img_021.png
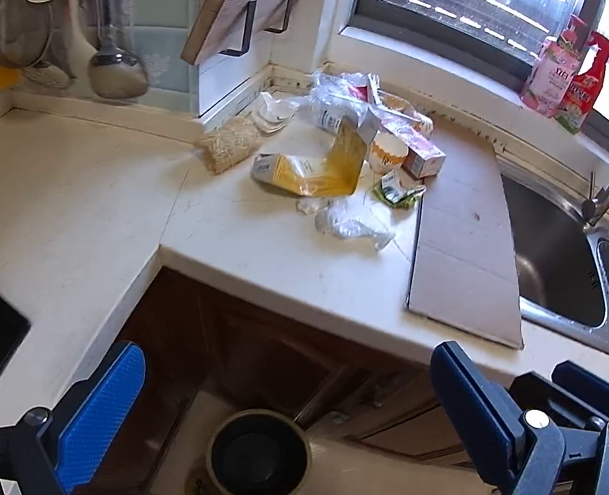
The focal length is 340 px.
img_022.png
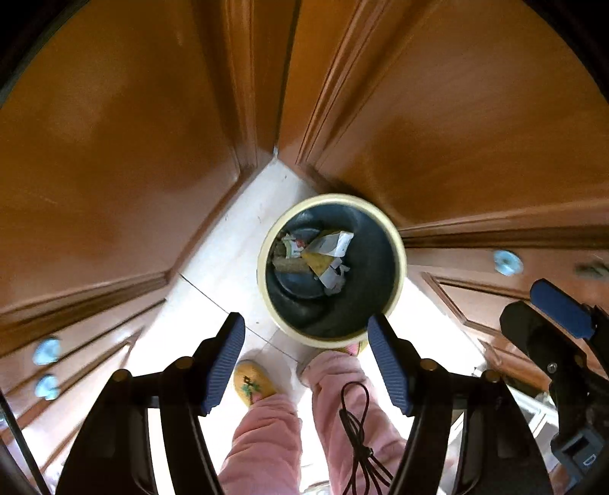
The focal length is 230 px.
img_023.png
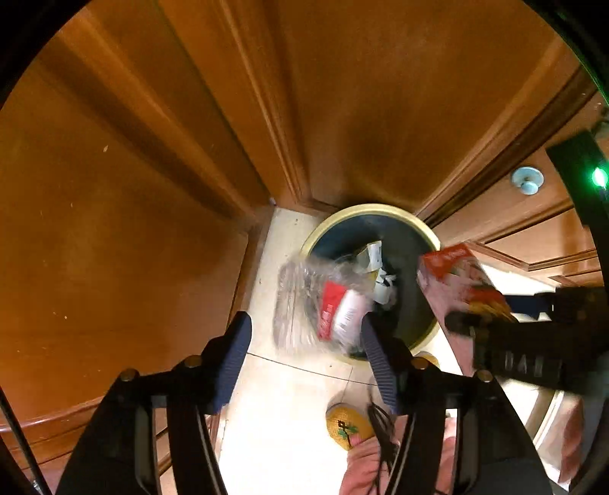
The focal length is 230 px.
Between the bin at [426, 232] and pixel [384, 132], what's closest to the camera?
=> pixel [384, 132]
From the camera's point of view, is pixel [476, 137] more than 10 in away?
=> no
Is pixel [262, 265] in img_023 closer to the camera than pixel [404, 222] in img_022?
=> no
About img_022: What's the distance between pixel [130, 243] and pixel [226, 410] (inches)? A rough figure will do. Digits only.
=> 21
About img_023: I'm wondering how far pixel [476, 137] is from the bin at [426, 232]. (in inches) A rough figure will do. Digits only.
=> 7
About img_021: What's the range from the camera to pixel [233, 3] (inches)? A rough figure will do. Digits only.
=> 11
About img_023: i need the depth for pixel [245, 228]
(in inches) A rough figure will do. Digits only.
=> 17
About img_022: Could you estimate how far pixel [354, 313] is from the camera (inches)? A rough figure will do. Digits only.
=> 17
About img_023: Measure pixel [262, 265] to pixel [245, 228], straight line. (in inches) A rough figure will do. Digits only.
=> 5
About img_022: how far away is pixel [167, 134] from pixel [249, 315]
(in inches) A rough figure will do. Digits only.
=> 18
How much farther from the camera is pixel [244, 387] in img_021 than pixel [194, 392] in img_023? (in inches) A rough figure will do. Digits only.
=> 25
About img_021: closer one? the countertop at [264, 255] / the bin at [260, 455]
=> countertop
